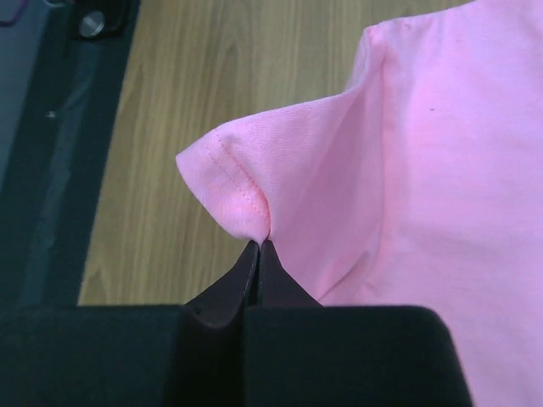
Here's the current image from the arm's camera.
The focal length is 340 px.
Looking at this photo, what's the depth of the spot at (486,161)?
19.9 cm
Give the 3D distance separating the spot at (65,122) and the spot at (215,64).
16.3 cm
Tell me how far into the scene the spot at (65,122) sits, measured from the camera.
32.3 cm
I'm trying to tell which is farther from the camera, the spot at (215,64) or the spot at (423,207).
the spot at (215,64)
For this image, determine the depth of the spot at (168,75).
29.5 cm
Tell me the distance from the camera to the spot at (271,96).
25.7 cm
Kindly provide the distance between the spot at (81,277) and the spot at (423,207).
26.7 cm
